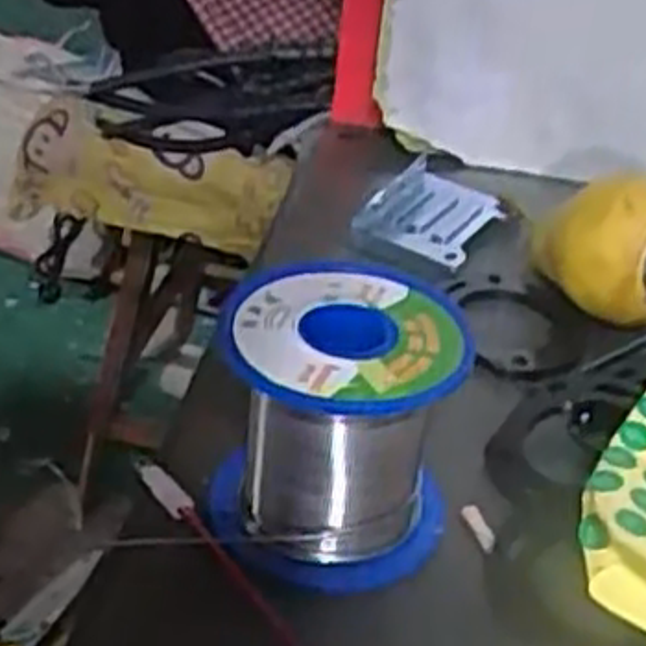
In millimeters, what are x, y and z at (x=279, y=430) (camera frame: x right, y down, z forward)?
(-11, 28, 304)

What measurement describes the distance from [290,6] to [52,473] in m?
0.678

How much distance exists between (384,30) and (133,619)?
0.302m

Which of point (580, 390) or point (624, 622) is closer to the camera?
point (624, 622)

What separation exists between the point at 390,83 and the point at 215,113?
0.113 meters

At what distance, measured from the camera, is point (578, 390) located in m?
0.383

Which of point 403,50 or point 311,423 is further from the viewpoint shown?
point 403,50

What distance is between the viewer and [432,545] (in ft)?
1.104

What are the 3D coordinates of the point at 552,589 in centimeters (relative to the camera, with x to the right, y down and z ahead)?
(6.1, 7.1, 31.8)

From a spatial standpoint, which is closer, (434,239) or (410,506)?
(410,506)

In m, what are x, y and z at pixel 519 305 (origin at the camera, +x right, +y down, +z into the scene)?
(0.073, -0.006, 0.440)

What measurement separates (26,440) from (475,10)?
114.3 centimetres

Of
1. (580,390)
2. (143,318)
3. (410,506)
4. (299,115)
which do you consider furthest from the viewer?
(143,318)

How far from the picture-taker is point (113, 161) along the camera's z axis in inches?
41.53

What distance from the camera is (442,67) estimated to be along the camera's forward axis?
1.669ft

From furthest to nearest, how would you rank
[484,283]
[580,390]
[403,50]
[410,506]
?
[403,50]
[484,283]
[580,390]
[410,506]

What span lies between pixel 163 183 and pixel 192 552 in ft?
2.517

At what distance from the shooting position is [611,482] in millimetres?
319

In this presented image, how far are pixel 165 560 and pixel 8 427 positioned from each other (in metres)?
1.275

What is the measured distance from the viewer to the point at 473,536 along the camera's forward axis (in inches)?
13.36

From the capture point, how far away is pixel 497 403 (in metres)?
0.387

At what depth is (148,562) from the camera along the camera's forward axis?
12.42 inches

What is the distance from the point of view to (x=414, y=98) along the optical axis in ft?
1.699
